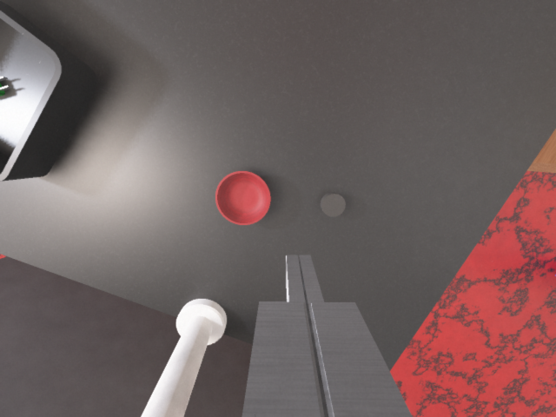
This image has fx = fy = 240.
What's the camera's distance to the bowl at pixel (242,197) (centimeters)?
Answer: About 39.8cm
What's the depth of the cap at pixel (333,204) in this frame (centimeters)?
Answer: About 39.2cm
The bowl at pixel (242,197) and the cap at pixel (333,204): distance (centimeters)?
Answer: About 15.2cm
